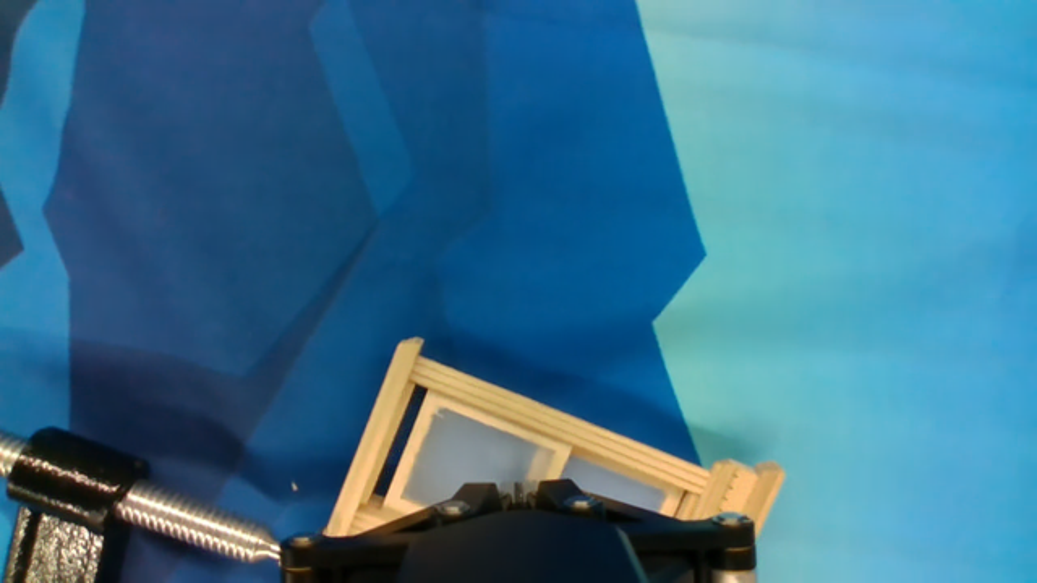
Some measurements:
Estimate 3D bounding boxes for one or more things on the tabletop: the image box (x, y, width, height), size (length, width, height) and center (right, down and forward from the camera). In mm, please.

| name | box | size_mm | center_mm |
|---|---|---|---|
| wooden frame | [326, 338, 458, 198] | [150, 76, 21] | [13, 75, 276] |

